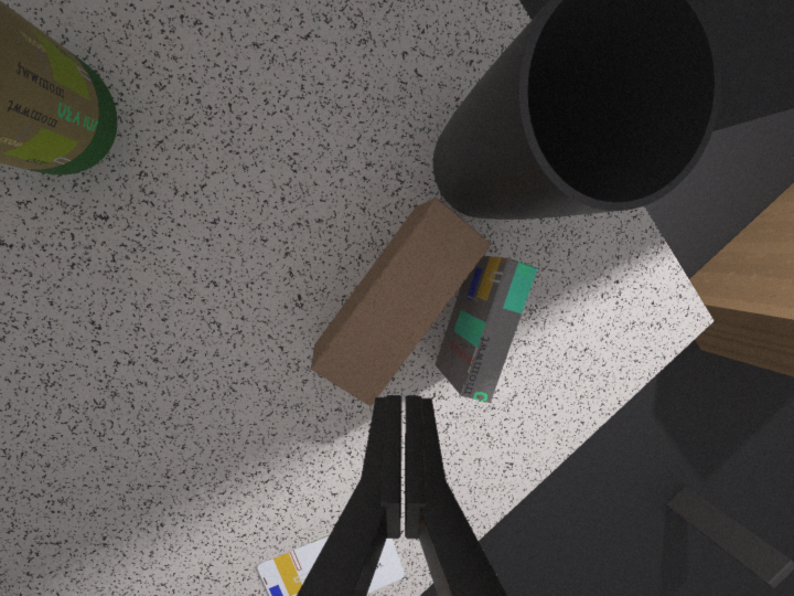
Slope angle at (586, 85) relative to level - 88°
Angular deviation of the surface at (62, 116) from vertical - 0°
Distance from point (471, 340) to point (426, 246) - 5.6 centimetres
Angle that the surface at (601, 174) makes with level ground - 89°
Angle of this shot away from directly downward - 14°
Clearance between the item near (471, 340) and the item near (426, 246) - 0.9 centimetres
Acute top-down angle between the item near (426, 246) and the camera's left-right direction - 53°
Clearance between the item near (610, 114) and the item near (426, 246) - 1.0 centimetres
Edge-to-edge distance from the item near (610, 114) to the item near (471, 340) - 1.9 centimetres
